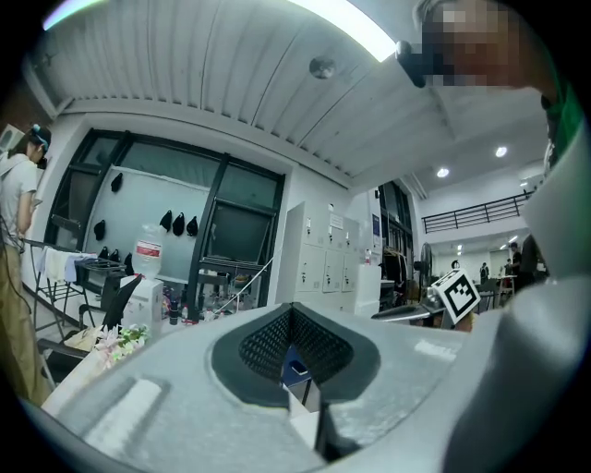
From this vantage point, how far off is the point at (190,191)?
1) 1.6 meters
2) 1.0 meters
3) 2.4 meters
1
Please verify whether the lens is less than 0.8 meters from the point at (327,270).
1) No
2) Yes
1
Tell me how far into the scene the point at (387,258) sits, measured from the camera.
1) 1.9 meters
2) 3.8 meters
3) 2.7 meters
3
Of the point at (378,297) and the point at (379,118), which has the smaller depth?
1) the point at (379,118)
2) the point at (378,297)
1
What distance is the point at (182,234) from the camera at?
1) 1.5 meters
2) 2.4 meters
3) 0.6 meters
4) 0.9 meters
1
